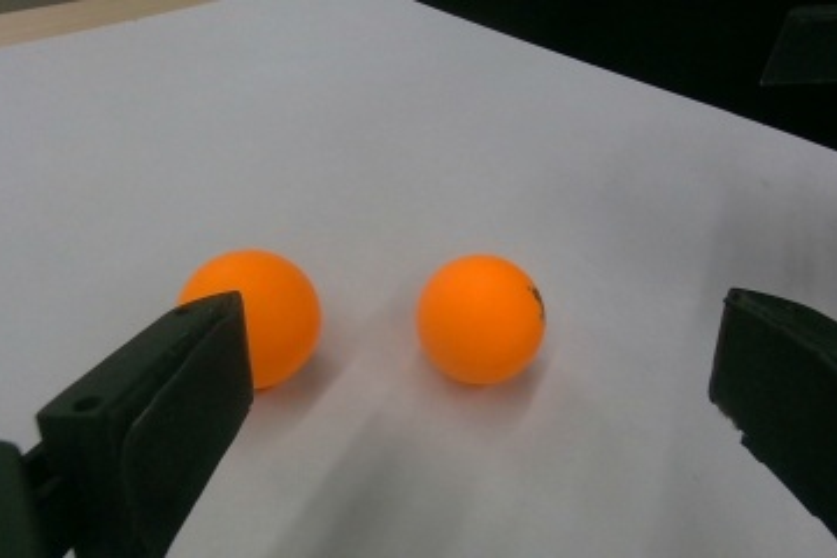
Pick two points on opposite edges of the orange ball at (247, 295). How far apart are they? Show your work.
Real size ≈ 3.7 cm
Endpoints: (216, 259), (305, 360)
Apparent size = √((305 − 216)² + (360 − 259)²) = 135 px
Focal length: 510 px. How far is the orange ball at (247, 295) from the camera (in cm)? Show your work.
Depth = focal length × real size ÷ apparent size = 510 × 3.7 ÷ 135 = 14.0 cm
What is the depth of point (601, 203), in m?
0.251
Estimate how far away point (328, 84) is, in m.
0.299
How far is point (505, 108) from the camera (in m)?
0.308
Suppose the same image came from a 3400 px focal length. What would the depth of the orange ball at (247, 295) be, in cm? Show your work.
Depth = focal length × real size ÷ apparent size = 3400 × 3.7 ÷ 135 = 93.2 cm
